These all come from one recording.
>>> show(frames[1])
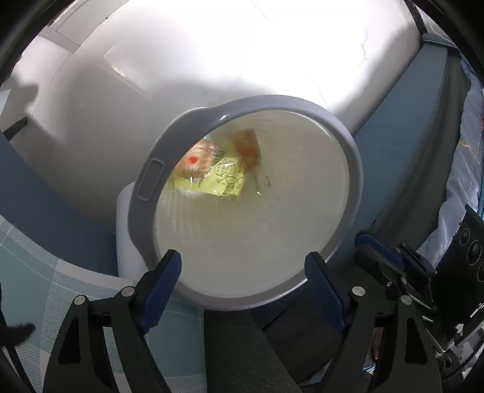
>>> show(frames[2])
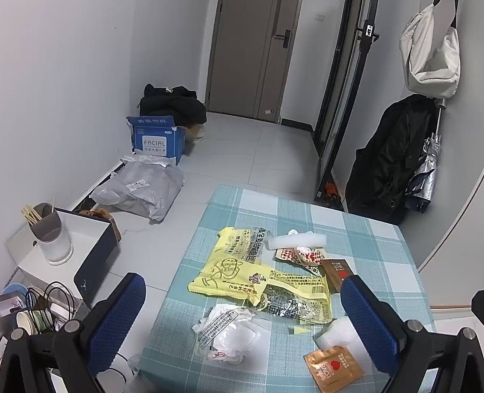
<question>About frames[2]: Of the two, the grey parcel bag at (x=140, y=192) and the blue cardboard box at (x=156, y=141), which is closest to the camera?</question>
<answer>grey parcel bag</answer>
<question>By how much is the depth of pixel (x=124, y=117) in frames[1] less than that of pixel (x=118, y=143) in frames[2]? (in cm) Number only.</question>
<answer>90.6</answer>
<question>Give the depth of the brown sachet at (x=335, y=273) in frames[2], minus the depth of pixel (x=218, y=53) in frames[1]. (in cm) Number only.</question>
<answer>10.0</answer>
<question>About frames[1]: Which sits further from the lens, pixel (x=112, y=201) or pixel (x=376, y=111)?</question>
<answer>pixel (x=376, y=111)</answer>
